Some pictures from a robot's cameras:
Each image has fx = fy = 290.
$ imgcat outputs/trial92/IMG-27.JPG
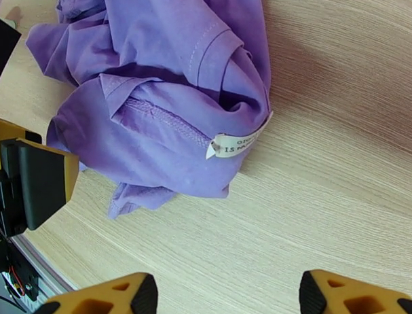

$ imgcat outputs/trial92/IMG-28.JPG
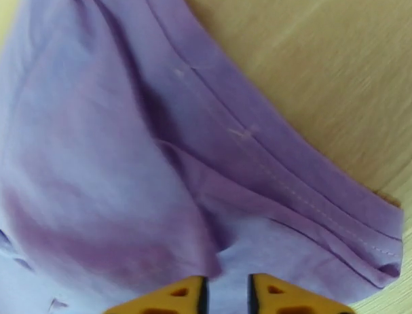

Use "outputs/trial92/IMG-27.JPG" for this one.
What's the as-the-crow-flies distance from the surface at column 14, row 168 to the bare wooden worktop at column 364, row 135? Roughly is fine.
~0.24 meters
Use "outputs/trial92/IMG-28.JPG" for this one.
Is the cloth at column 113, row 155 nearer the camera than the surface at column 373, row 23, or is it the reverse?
the surface at column 373, row 23
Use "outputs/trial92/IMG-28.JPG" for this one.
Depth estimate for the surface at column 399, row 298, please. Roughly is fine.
~0.10 meters
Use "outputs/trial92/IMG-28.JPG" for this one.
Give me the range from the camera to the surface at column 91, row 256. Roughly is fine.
~0.15 meters
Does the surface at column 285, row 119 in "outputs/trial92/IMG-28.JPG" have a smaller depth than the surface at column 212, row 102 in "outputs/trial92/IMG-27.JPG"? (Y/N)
Y
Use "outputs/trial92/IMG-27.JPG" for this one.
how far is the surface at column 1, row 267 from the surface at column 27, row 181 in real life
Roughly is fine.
~0.34 meters
